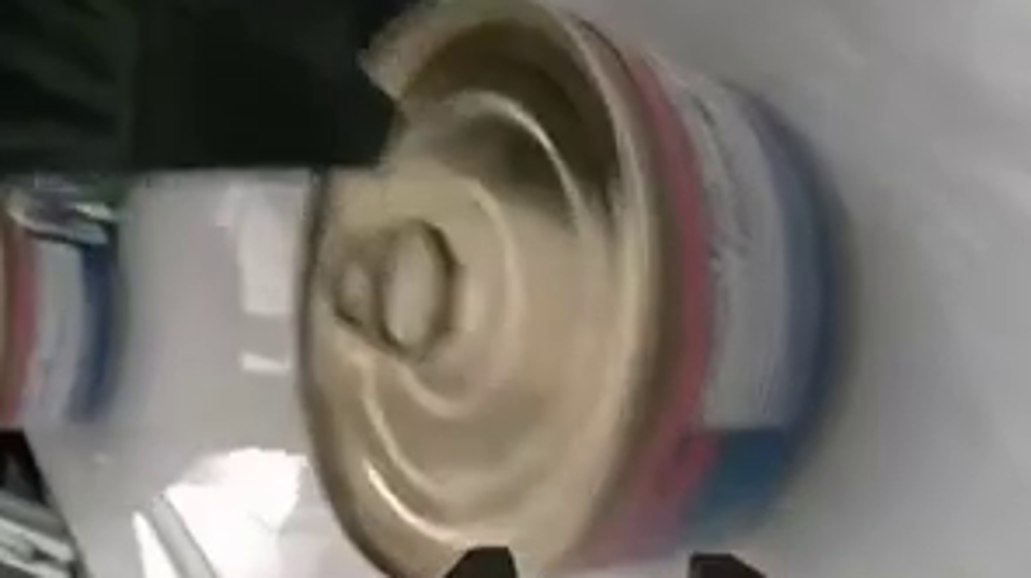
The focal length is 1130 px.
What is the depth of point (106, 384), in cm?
41.9
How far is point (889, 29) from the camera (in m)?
0.156
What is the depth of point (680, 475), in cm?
14.9
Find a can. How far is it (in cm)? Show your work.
Location: (534, 290)
Endpoints: (537, 5), (586, 567)
Apparent size = √((586 − 537)² + (567 − 5)²) = 564 px
Physical size ≈ 7.6 cm
Depth = focal length × physical size ÷ apparent size = 1130 × 7.6 ÷ 564 = 15.2 cm
